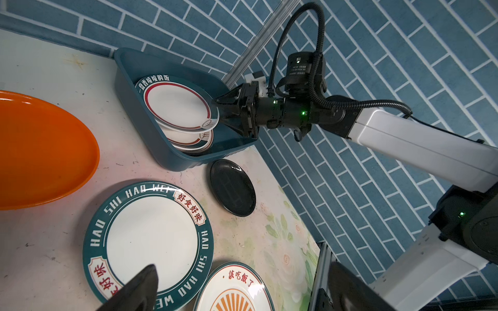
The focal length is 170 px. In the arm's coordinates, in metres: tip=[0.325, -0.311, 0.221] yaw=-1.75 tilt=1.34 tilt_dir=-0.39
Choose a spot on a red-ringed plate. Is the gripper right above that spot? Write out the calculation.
Red-ringed plate: at (178, 107)
Spot straight below the gripper: below the image
Gap right in the image: about -0.049 m
Gap up in the image: about 0.369 m
Image right, in the arm's axes = (cos(yaw), sin(yaw)) = (cos(-1.75), sin(-1.75)) = (-0.178, -0.984)
Image up, in the arm's axes = (-sin(yaw), cos(yaw)) = (0.984, -0.178)
Move = gap right * image right + gap up * image up = -0.049 * (-0.178, -0.984) + 0.369 * (0.984, -0.178) = (0.372, -0.017) m
Target = tip + move = (0.325, -0.311) + (0.372, -0.017) = (0.697, -0.328) m
Distance to move = sqrt(0.372^2 + (-0.017)^2) = 0.372 m
Lined up (within 0.02 m)? 0.372 >= 0.02, so no
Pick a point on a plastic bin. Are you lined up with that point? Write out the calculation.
Plastic bin: at (129, 91)
Spot straight below the gripper: below the image
Gap right in the image: about -0.129 m
Gap up in the image: about 0.276 m
Image right, in the arm's axes = (cos(yaw), sin(yaw)) = (cos(-1.75), sin(-1.75)) = (-0.178, -0.984)
Image up, in the arm's axes = (-sin(yaw), cos(yaw)) = (0.984, -0.178)
Move = gap right * image right + gap up * image up = -0.129 * (-0.178, -0.984) + 0.276 * (0.984, -0.178) = (0.295, 0.078) m
Target = tip + move = (0.325, -0.311) + (0.295, 0.078) = (0.620, -0.233) m
Distance to move = sqrt(0.295^2 + 0.078^2) = 0.305 m
Lined up (within 0.02 m)? 0.305 >= 0.02, so no
